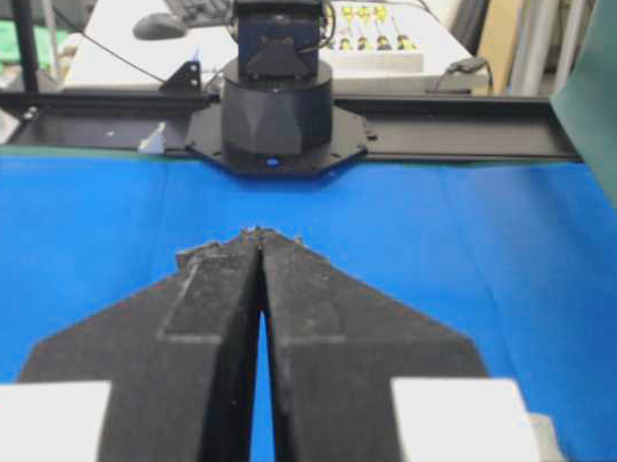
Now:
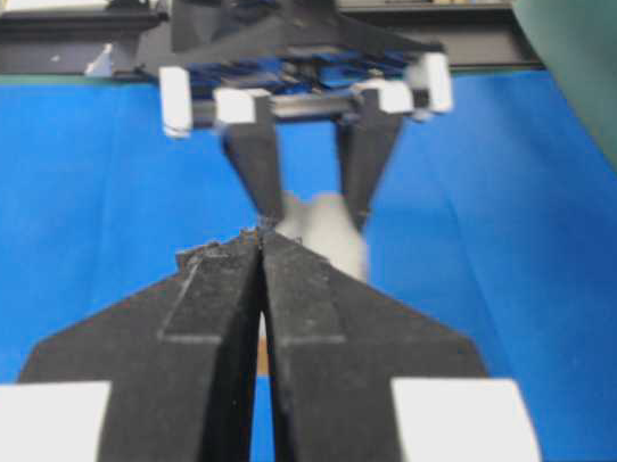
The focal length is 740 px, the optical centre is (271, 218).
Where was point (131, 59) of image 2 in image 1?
[182, 137]
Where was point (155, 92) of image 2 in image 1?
[203, 169]
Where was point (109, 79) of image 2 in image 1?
[161, 155]
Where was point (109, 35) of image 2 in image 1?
[162, 115]
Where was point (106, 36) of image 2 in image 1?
[159, 116]
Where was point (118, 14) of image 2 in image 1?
[172, 95]
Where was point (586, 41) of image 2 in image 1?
out of view
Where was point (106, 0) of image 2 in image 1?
[160, 81]
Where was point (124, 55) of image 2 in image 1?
[176, 133]
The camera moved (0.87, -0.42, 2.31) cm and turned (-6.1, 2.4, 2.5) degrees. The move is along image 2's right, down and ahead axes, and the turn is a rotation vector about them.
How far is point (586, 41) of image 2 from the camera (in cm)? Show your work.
Match in image 1: out of view, so can't triangulate
Depth ≈ 72.9 cm
